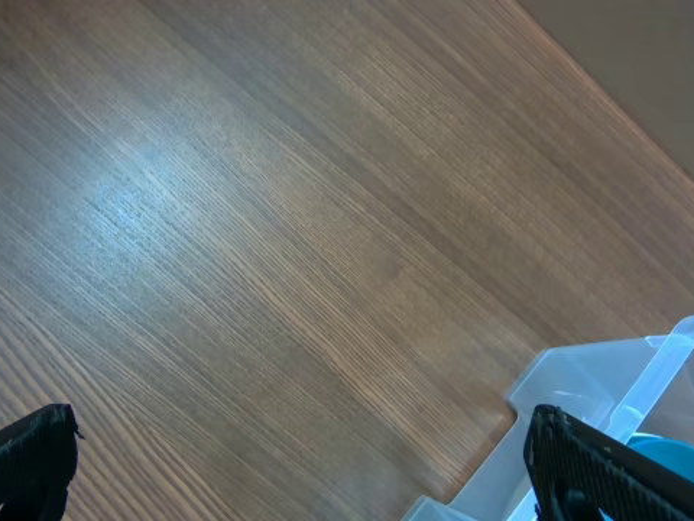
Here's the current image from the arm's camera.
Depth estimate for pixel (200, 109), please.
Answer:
36.9 centimeters
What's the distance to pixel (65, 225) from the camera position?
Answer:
32.6 centimeters
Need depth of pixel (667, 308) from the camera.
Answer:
45.6 centimeters
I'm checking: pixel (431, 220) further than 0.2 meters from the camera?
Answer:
Yep
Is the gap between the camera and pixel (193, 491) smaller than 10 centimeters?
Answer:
Nope
